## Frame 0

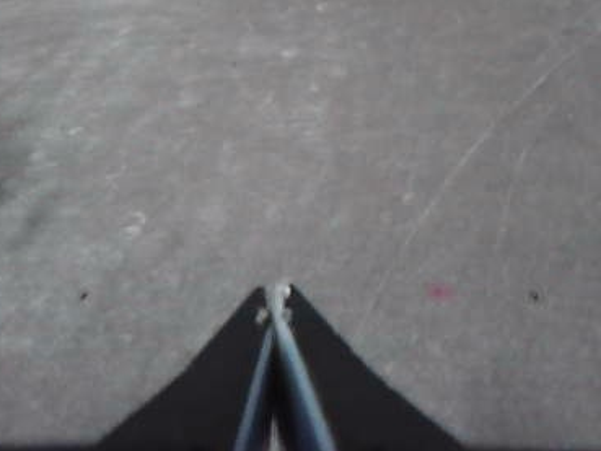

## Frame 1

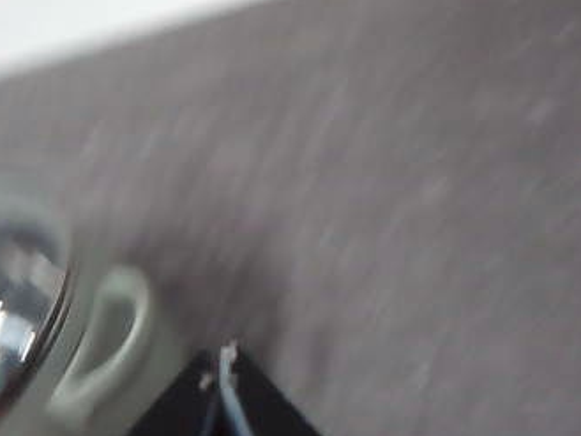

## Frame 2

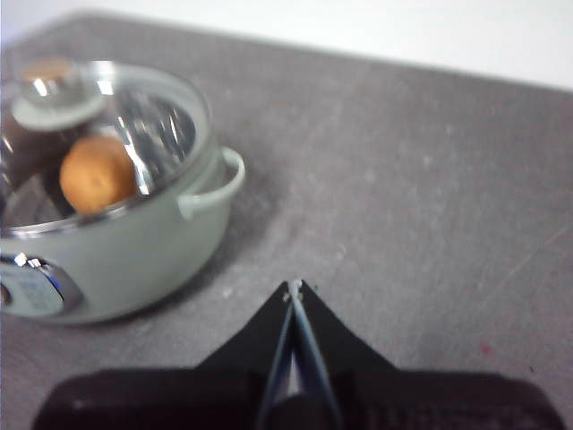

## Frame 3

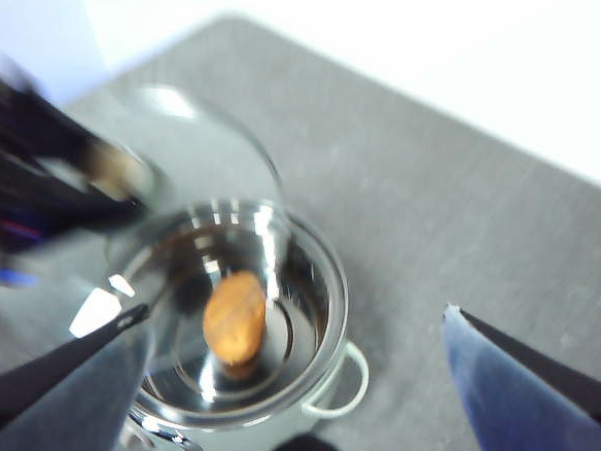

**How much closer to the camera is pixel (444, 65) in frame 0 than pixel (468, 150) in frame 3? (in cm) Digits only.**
28.9

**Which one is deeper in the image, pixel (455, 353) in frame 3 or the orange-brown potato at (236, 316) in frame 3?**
orange-brown potato at (236, 316) in frame 3

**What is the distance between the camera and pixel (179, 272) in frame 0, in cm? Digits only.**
34.2

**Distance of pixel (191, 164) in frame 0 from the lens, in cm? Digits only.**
41.6

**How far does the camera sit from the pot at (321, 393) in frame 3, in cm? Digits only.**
40.4

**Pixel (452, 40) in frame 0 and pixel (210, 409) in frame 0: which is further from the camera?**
pixel (452, 40) in frame 0

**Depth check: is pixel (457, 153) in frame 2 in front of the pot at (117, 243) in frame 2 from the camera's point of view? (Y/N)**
N

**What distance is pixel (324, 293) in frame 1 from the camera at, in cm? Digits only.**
48.6

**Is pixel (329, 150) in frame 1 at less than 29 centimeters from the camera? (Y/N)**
N

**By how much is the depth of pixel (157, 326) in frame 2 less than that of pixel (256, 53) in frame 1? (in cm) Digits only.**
36.0

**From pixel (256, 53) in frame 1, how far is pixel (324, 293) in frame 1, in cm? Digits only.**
31.8

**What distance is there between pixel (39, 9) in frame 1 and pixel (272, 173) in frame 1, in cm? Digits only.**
47.5

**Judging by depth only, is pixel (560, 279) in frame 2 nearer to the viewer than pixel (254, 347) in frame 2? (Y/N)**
N

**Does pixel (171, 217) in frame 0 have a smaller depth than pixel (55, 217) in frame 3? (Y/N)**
N

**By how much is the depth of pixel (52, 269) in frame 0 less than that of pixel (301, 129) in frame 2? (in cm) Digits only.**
22.9

